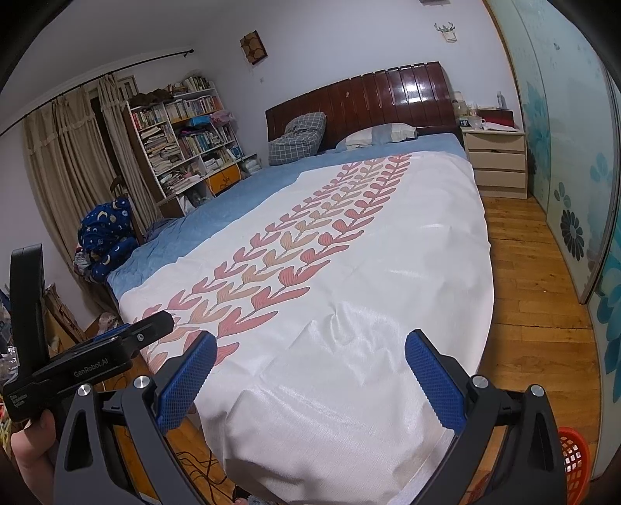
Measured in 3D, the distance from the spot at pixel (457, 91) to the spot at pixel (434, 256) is 2.01 m.
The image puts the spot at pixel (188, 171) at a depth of 2.28 m.
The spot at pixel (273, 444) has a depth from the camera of 0.18 m.
